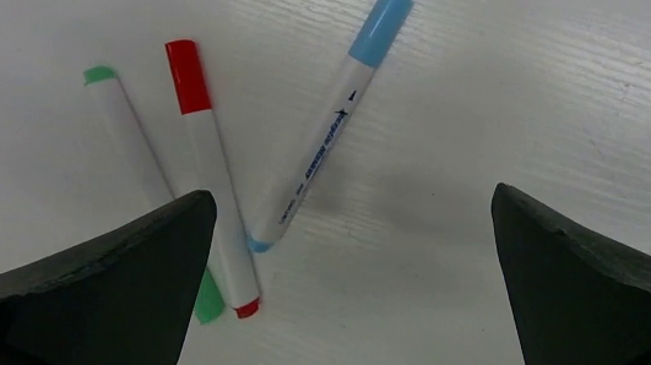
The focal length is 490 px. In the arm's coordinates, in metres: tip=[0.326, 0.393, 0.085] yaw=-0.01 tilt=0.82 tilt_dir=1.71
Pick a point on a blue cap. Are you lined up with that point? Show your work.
Blue cap: pixel (386, 17)
Where the gripper would land if lowered vertically: (376, 176)
Error right in the image: about 0.006 m
Error up in the image: about 0.063 m
Image right, in the arm's axes = (cos(yaw), sin(yaw)) = (cos(-0.01), sin(-0.01)) = (1.000, -0.010)
Image up, in the arm's axes = (-sin(yaw), cos(yaw)) = (0.010, 1.000)
Move = error right * image right + error up * image up = 0.006 * (1.000, -0.010) + 0.063 * (0.010, 1.000) = (0.007, 0.063) m
Target = tip + move = (0.326, 0.393) + (0.007, 0.063) = (0.333, 0.456) m
Distance to move = sqrt(0.007^2 + 0.063^2) = 0.063 m
Lined up (within 0.02 m)? 0.063 >= 0.02, so no
